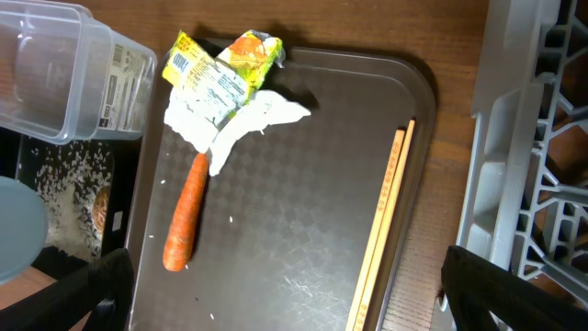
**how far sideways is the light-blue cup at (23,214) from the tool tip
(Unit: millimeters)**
left: 254 mm

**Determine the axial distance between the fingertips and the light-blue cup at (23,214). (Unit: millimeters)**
approx. 160 mm

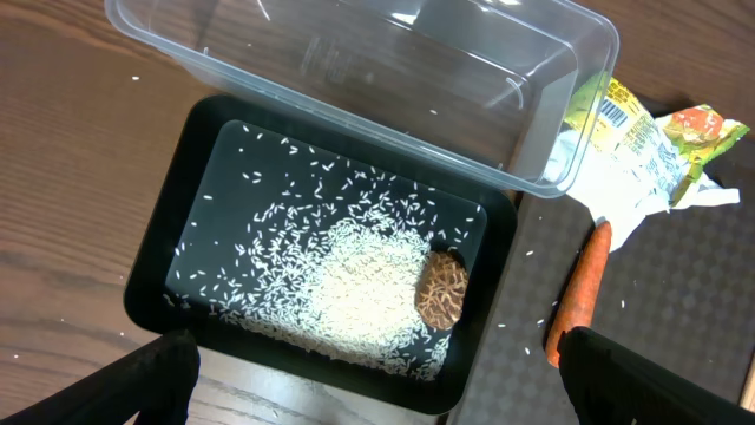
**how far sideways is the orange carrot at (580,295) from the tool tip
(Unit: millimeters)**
right: 175 mm

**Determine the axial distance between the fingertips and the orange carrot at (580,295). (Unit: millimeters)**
approx. 197 mm

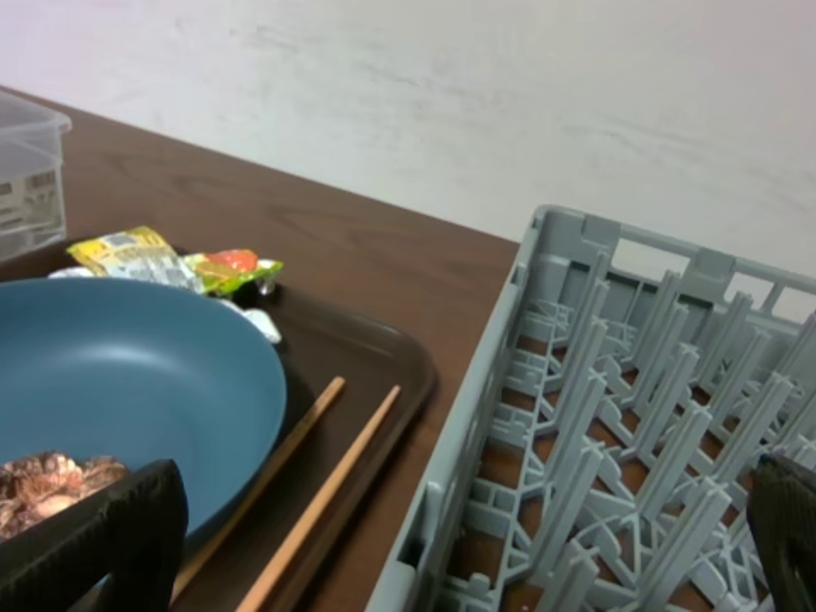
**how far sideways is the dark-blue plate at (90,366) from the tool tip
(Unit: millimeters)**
left: 218 mm

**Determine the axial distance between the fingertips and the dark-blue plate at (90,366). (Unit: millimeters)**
approx. 196 mm

